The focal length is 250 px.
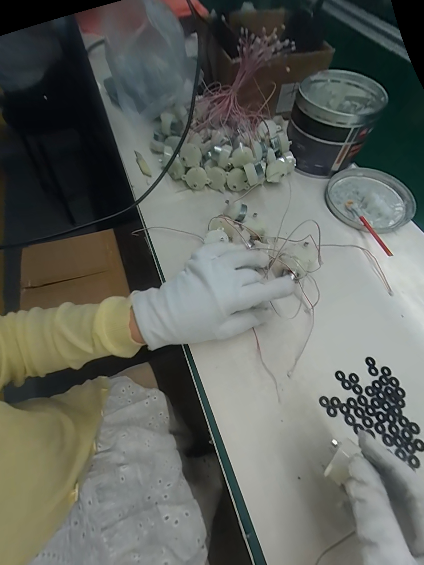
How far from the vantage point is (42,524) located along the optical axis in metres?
0.18

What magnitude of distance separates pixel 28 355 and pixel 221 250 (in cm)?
24.9

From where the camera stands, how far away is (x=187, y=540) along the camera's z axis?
11.35 inches

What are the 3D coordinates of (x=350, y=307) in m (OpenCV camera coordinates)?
(0.173, 0.031, 0.310)

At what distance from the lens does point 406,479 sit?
0.17m

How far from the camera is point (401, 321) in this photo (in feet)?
1.00

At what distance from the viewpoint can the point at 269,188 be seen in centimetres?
40.2

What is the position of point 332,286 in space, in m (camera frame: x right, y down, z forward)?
(0.153, 0.005, 0.316)

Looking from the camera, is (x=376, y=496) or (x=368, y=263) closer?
(x=376, y=496)

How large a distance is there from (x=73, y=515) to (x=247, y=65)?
1.926 feet

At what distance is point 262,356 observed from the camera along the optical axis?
0.28 m

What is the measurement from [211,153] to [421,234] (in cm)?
34.3

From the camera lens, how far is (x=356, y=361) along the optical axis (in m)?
0.28

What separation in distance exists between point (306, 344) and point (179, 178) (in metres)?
0.32

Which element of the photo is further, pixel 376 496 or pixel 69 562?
pixel 69 562

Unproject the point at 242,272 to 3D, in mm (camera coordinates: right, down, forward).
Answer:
(33, -11, 270)

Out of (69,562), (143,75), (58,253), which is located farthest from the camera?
(58,253)

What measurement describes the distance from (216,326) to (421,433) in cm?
22.9

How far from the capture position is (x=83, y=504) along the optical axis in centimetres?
22.5

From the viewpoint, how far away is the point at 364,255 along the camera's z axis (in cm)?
34.6

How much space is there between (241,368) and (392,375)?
16.7 centimetres

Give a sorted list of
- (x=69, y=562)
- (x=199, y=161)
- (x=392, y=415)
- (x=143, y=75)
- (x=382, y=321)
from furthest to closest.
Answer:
(x=143, y=75), (x=199, y=161), (x=382, y=321), (x=392, y=415), (x=69, y=562)

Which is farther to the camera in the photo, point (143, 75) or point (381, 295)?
point (143, 75)
